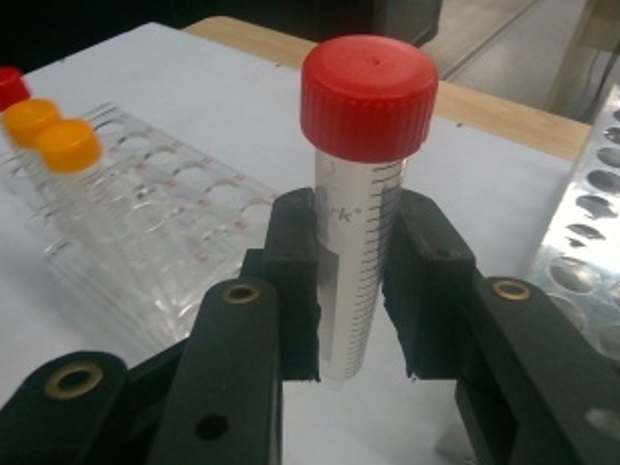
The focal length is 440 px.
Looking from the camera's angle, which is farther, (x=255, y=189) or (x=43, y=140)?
(x=255, y=189)

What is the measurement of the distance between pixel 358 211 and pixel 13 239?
0.985ft

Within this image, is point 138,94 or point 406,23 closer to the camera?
point 138,94

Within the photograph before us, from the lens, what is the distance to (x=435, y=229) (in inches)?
3.32

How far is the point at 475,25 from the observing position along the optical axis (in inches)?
88.50

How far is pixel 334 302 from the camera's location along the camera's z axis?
0.316 ft

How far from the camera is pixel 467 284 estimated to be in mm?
76

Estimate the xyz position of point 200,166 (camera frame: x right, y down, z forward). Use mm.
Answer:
(-57, -35, 233)

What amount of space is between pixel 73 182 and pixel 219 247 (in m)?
0.062

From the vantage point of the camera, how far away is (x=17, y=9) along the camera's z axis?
798mm

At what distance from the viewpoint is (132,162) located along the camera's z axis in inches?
9.31

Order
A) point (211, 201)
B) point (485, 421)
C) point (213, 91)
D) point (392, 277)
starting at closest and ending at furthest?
point (485, 421), point (392, 277), point (211, 201), point (213, 91)

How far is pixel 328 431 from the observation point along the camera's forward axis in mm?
206

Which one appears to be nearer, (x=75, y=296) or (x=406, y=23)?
(x=75, y=296)

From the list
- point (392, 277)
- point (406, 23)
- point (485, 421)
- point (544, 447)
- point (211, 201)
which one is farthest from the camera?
point (406, 23)

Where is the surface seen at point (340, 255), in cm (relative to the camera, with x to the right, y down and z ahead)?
(0.6, 0.5, 8.6)

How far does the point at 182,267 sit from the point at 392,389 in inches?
4.68

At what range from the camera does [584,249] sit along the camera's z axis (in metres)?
0.183

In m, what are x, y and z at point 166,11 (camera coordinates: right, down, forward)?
(-0.349, -0.540, 1.069)

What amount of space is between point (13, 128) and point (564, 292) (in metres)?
0.223

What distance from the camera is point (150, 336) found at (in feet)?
0.795

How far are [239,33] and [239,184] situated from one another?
1.355 ft
